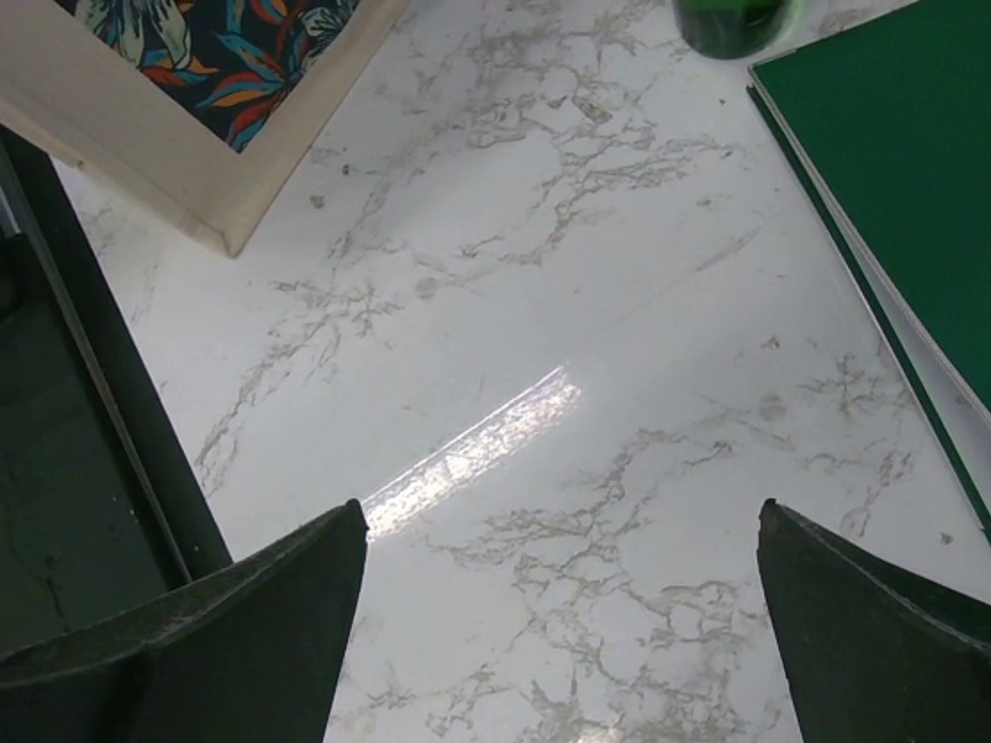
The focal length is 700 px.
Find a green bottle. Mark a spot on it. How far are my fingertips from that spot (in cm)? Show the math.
Where the fingertips would meet: at (559, 528), depth ≈ 14.9 cm
Green bottle: at (720, 27), depth ≈ 35.3 cm
Ahead = object depth − fingertip depth = 35.3 − 14.9 = 20.4 cm
Right of the fingertips ≈ 8.0 cm
Down from the fingertips ≈ -22.6 cm
Distance = √(ahead² + right² + down²) = √(20.4² + 8.0² + (-22.6)²) = 31.5 cm
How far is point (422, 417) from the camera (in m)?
0.371
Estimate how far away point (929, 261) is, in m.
0.295
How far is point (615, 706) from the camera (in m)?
0.326
